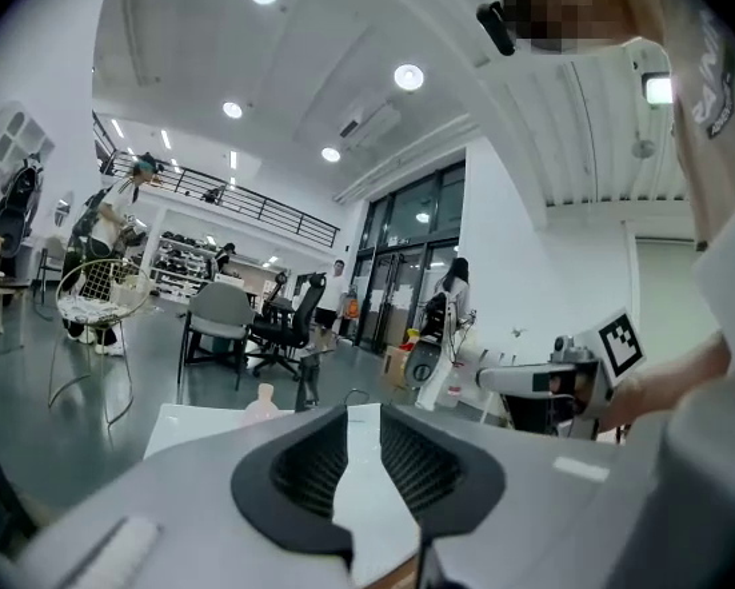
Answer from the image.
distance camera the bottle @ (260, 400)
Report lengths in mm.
Close to 357 mm.
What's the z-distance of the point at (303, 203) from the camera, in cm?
631.8 cm, roughly.
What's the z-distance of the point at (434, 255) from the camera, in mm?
About 4164 mm.
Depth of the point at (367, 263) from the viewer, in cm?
It's about 581.8 cm away.
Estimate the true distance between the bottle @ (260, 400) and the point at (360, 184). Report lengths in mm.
Close to 6689 mm.
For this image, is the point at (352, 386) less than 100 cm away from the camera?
No
